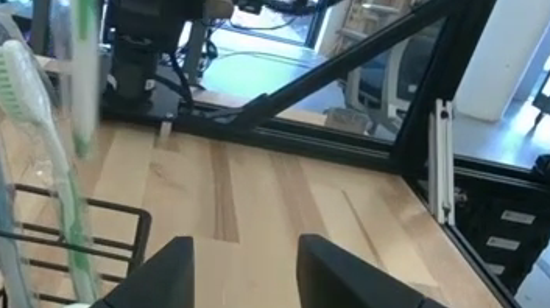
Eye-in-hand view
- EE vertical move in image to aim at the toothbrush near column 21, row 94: up
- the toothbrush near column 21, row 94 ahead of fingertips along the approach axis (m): 0.077
